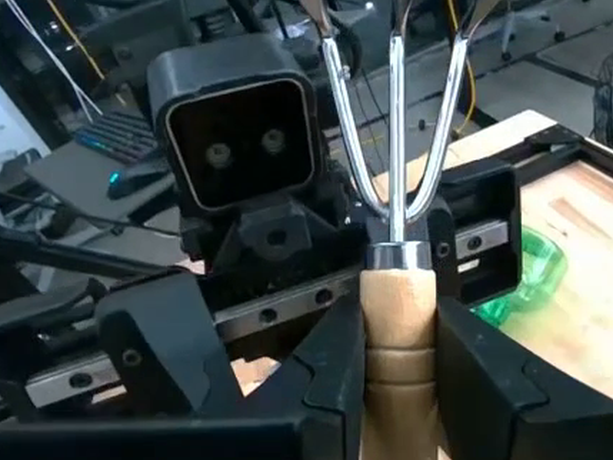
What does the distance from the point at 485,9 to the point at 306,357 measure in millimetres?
87

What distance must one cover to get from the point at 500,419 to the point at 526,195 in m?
0.616

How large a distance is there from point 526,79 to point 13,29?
323.6 centimetres

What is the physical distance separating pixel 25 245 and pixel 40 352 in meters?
0.440

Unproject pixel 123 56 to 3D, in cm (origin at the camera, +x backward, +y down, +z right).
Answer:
(-19.5, -7.0, -7.3)

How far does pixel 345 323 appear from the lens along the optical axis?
0.286 feet

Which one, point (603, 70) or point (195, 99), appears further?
point (603, 70)

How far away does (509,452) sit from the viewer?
0.058 m

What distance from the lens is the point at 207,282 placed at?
15.8 centimetres

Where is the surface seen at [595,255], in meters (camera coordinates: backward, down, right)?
(-0.485, 0.028, 0.324)

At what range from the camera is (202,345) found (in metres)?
0.132

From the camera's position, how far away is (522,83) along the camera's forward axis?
2.738 m

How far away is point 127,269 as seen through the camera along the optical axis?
1.885 feet

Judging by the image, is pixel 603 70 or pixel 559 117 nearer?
pixel 603 70

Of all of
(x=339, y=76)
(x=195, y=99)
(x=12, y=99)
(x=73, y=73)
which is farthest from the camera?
(x=12, y=99)

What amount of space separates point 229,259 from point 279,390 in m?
0.099

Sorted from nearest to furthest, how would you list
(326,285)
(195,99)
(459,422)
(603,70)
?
(459,422)
(195,99)
(326,285)
(603,70)

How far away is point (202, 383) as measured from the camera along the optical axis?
0.412ft

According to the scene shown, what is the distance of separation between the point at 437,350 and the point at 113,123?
132.9 cm

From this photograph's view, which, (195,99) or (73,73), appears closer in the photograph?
(195,99)

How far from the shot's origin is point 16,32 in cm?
313.3

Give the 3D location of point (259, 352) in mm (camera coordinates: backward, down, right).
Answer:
(-170, 44, -17)

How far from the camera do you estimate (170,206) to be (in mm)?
962
